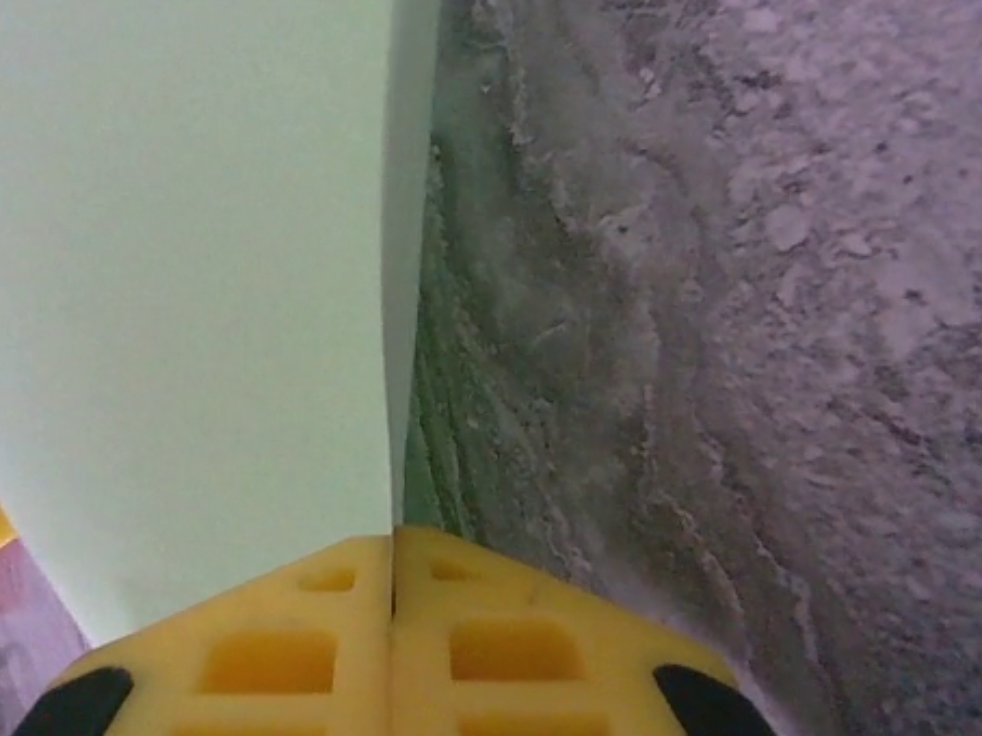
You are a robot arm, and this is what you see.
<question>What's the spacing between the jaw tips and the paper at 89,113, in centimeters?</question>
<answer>About 6.0 centimeters straight-line.</answer>
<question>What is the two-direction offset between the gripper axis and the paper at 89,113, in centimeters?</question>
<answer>The gripper should go 3.2 centimeters to the left and 4.7 centimeters up.</answer>
